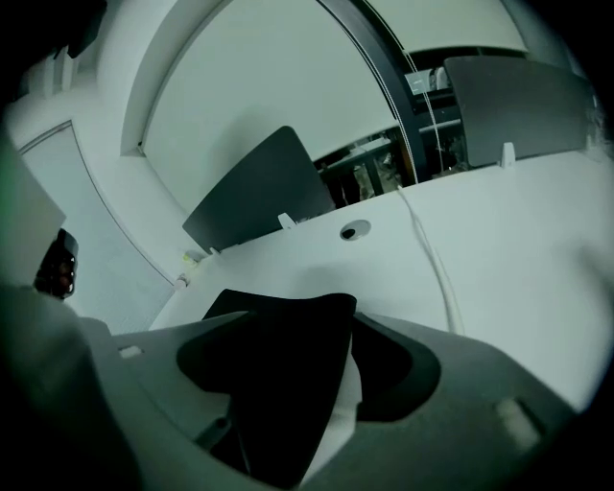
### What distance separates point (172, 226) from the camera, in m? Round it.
0.72 metres from the camera.

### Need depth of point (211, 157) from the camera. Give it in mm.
Approximately 508 millimetres.

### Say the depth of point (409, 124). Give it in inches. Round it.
The camera is 11 inches from point (409, 124).

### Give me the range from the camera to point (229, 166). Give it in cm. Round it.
I'd say 52 centimetres.

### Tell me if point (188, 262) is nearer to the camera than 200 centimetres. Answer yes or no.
Yes

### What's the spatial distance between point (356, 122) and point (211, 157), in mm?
~583 millimetres

